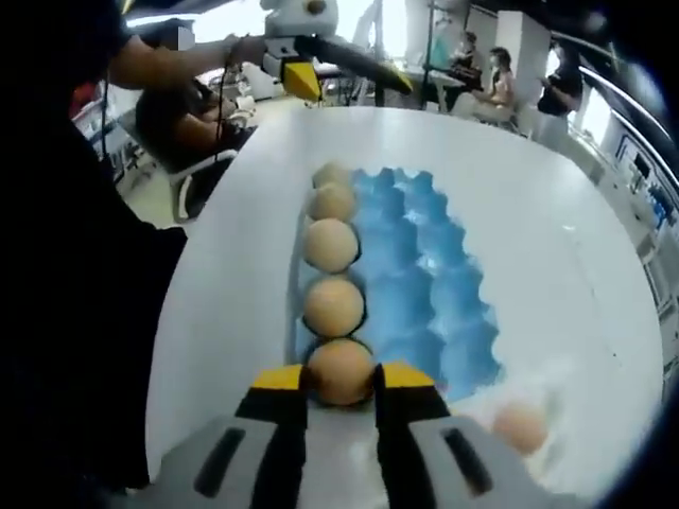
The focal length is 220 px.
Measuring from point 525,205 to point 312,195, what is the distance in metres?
0.325

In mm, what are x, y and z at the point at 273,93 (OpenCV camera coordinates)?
(-1338, -3246, 3264)

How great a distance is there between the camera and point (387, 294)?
0.149 meters

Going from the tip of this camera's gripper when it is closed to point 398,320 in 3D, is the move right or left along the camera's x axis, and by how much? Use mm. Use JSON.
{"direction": "right", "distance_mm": 25}

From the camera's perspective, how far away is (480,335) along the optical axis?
0.133m

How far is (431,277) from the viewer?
14.8cm

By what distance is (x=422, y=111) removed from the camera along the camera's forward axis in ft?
1.611

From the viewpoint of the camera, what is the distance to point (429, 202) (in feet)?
0.706

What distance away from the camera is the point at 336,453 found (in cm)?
9.2

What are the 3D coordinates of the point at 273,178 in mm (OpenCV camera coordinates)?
(-96, -115, 285)

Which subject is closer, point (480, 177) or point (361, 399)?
point (361, 399)

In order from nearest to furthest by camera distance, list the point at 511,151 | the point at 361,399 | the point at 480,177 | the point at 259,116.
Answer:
the point at 361,399 → the point at 480,177 → the point at 511,151 → the point at 259,116

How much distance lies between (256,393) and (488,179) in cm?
39.5

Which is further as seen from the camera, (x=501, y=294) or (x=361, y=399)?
(x=501, y=294)

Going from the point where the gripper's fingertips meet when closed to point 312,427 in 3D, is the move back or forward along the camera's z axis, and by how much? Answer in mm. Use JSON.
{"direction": "back", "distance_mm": 26}

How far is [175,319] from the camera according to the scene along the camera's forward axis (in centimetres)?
16.7

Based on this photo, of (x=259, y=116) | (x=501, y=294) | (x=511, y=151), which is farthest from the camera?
(x=259, y=116)

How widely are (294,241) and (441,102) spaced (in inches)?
86.64

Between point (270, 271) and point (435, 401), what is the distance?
17.0cm

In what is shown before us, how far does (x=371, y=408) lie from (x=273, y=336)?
3.64 inches

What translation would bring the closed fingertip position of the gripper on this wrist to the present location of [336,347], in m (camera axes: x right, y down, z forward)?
(-0.014, -0.010, -0.015)

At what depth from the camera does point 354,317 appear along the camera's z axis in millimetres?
130

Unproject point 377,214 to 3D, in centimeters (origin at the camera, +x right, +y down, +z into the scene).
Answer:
(3.1, -4.1, 19.3)

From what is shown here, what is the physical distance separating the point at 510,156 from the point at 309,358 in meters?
0.563

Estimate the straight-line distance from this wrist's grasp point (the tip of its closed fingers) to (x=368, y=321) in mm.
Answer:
20

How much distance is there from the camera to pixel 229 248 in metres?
0.214
